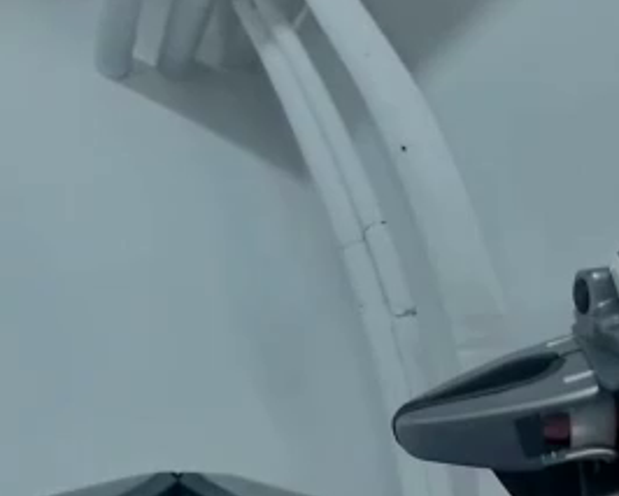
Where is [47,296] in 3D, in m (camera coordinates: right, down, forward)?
(-0.545, 0.094, 0.596)

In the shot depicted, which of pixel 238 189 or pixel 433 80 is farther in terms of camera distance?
pixel 238 189

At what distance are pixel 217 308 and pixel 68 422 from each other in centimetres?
43.4

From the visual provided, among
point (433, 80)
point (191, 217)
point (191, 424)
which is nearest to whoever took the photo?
point (191, 424)

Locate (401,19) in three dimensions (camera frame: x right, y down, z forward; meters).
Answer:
(0.239, -0.517, 0.796)

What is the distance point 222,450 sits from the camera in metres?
0.701

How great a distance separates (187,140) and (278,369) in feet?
2.229

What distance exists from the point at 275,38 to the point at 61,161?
0.592 metres

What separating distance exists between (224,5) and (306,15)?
0.244 metres

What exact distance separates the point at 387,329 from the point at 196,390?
0.427 meters

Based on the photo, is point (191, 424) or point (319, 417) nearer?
point (191, 424)

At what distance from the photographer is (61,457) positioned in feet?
1.631

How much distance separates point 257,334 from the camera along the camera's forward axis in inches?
33.77

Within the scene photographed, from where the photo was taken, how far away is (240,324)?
841 mm

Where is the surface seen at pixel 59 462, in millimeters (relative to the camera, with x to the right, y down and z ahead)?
(-468, 432, 491)

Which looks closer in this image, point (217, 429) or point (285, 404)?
point (217, 429)

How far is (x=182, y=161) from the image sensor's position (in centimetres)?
92.3

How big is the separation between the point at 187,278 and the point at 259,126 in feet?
1.927

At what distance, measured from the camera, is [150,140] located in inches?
35.06

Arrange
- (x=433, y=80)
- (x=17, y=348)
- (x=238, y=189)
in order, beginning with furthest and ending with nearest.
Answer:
(x=238, y=189) > (x=433, y=80) > (x=17, y=348)

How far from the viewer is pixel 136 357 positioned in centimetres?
66.5

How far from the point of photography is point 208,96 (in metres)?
1.073

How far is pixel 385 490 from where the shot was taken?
0.924 metres
